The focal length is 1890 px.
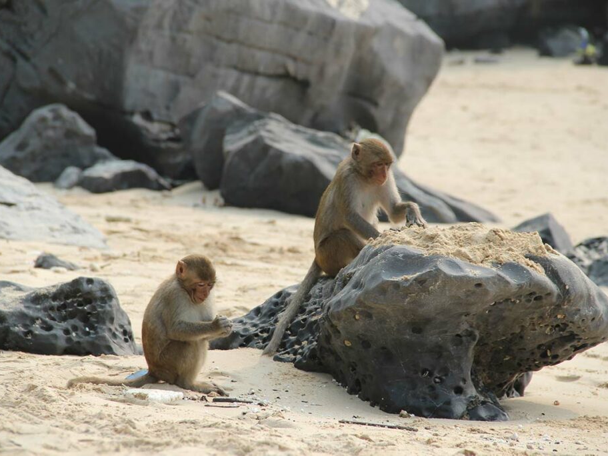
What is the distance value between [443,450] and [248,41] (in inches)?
784

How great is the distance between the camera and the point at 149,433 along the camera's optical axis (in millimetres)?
8272

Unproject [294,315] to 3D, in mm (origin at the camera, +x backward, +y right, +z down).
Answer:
(-12914, -66, 598)

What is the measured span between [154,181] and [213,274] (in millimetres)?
15088

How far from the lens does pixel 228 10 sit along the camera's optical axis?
27.5 metres

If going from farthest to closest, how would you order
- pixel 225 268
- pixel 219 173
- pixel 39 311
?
pixel 219 173 > pixel 225 268 > pixel 39 311

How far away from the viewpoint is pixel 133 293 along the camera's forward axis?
1539cm

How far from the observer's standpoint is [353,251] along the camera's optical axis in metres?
14.0

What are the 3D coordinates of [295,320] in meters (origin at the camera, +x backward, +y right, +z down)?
(-12.90, -0.06, 0.63)

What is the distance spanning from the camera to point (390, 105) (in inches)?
1222

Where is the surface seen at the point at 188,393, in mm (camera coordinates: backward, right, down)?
(-10897, -666, 950)

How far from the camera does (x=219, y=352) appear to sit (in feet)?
42.8

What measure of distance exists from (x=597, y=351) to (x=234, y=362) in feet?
11.4

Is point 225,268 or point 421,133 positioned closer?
point 225,268

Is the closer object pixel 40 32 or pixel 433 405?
pixel 433 405

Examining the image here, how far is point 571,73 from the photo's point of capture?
47.4 metres

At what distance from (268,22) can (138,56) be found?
2299mm

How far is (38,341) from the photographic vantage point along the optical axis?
12091 millimetres

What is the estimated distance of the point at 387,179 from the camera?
1492 centimetres

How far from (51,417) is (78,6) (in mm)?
18679

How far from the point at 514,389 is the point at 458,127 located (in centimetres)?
2763

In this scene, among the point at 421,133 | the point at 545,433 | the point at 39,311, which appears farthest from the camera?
the point at 421,133

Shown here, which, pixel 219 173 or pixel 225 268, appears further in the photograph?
pixel 219 173
